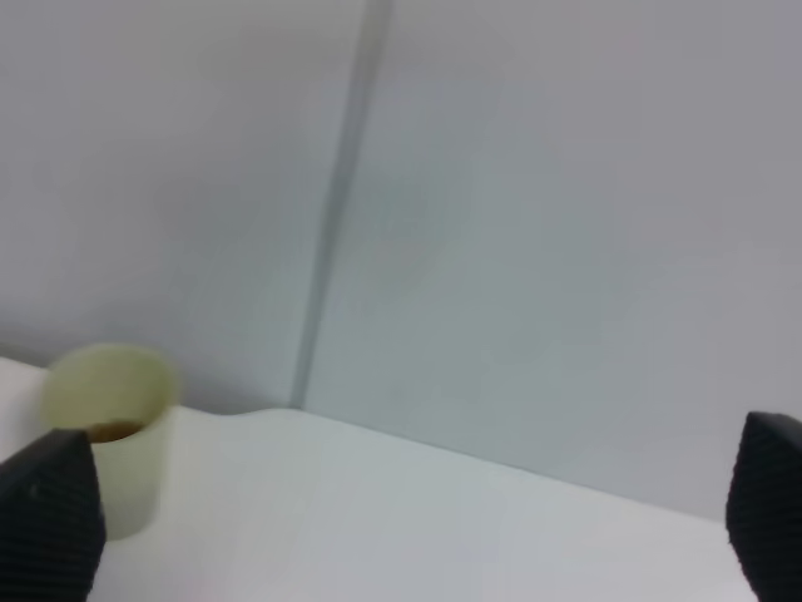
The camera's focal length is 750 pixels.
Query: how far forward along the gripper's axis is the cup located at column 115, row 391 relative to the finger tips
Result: Approximately 0.270 metres.
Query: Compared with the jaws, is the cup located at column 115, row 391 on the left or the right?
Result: Easy: left.
